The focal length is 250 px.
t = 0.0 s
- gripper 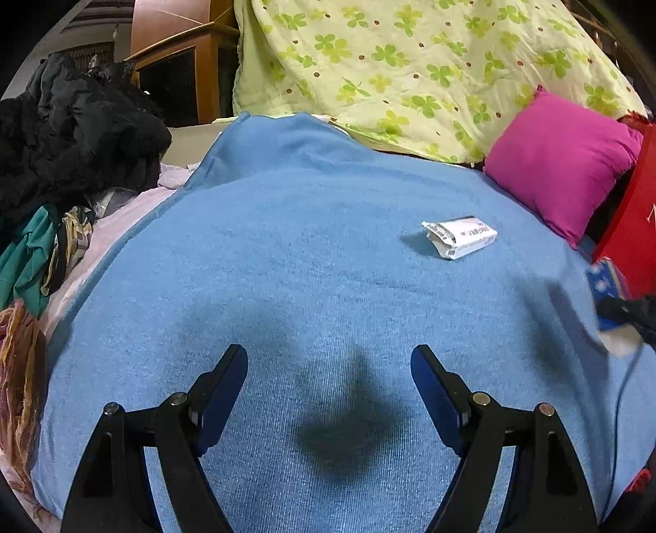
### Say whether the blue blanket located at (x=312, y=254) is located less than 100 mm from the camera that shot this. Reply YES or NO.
NO

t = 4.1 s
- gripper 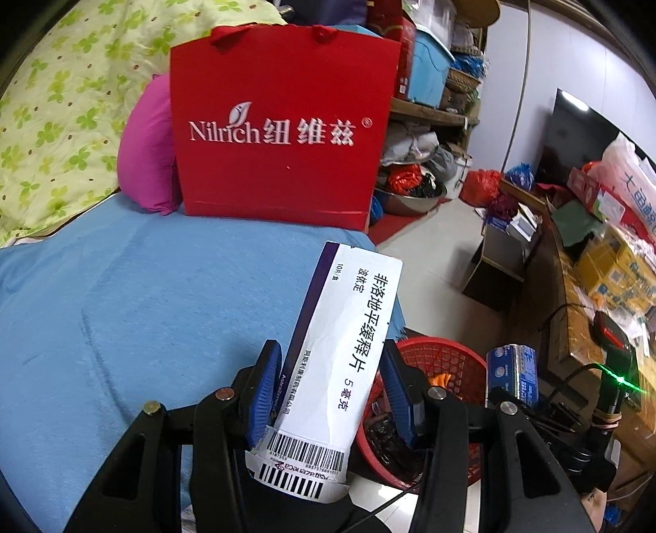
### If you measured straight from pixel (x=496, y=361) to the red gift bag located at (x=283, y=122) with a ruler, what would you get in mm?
roughly 388 mm

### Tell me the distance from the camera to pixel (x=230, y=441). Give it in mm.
roughly 61 mm

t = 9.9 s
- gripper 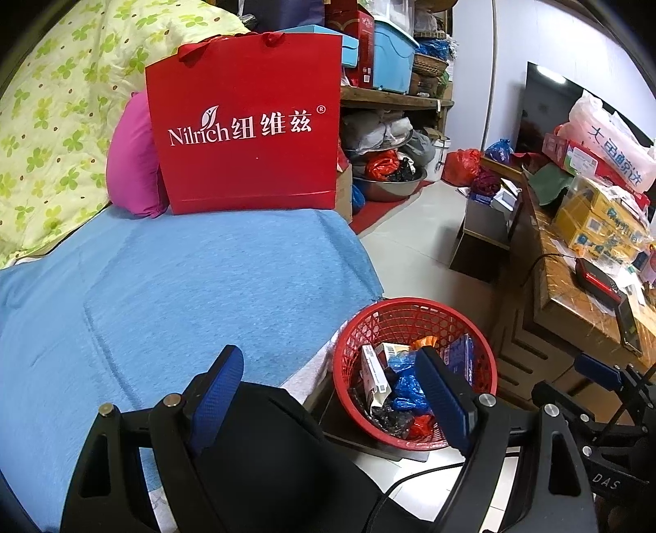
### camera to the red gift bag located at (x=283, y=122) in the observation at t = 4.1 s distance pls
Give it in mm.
roughly 279 mm

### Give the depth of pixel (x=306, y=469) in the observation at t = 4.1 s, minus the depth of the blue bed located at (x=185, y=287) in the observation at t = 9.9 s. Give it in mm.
-236 mm

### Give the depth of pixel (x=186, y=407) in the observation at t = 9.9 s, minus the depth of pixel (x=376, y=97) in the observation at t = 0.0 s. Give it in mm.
-573 mm

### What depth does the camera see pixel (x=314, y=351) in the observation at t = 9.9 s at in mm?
roughly 322 mm

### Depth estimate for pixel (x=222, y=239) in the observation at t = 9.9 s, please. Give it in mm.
roughly 389 mm

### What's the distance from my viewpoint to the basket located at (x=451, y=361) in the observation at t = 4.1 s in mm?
roughly 366 mm

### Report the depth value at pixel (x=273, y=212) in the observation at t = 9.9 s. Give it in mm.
roughly 445 mm

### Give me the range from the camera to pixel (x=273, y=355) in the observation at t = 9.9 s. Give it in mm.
roughly 282 mm

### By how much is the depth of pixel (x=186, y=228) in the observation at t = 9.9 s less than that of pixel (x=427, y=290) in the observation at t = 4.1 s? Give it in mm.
527 mm

